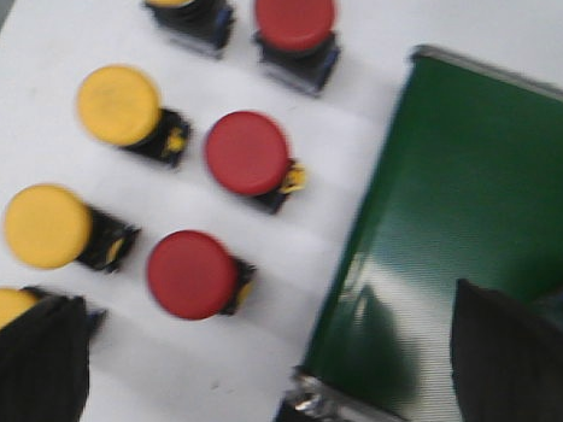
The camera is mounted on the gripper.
### What distance separates pixel (308, 100) from the camera?
A) 690 mm
B) 330 mm
C) 158 mm
D) 1440 mm
B)

### what depth is pixel (248, 103) at
A) 195 mm
B) 332 mm
B)

### What is the depth value of pixel (294, 327)?
A) 316 mm
B) 443 mm
A)

